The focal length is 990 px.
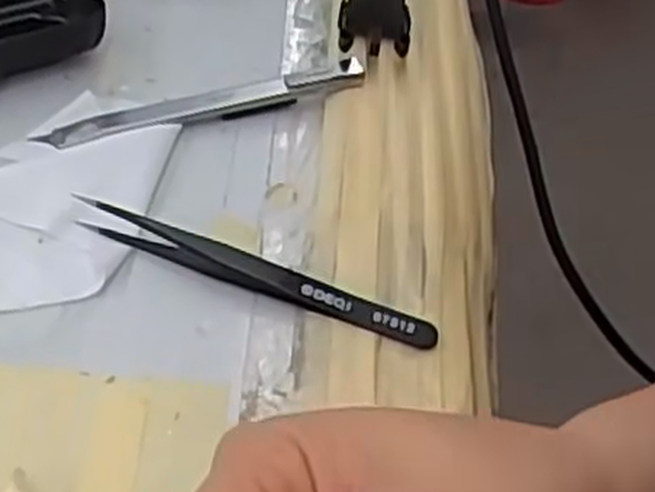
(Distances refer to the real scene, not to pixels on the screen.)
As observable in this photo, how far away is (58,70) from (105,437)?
0.576 ft

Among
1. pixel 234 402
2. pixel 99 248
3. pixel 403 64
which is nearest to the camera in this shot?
pixel 234 402

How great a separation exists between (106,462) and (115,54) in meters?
0.191

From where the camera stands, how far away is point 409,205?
362 millimetres

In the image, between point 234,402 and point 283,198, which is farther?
point 283,198

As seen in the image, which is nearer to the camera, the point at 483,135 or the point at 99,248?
the point at 99,248

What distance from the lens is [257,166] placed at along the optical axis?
0.382 metres

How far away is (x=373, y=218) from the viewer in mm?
354

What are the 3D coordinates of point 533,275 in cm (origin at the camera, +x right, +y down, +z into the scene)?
(25.0, 3.6, 123.2)

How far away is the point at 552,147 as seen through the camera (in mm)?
1955

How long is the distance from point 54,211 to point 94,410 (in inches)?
3.36

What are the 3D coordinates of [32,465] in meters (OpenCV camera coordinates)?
(-0.088, 0.065, 0.286)

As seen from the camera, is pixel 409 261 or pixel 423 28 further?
pixel 423 28

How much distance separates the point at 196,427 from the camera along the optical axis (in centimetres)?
30.0

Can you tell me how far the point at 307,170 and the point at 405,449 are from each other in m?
0.188

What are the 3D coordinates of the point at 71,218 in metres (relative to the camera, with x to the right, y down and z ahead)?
(-0.092, -0.010, 0.350)

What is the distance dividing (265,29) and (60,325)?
0.182 metres

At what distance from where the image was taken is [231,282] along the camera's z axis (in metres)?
0.336

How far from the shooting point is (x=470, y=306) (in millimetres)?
348

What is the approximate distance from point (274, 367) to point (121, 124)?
0.413 ft

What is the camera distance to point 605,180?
1945 mm

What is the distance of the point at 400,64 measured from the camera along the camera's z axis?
409 millimetres

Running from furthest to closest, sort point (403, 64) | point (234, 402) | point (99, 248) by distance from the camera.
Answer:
point (403, 64) > point (99, 248) > point (234, 402)
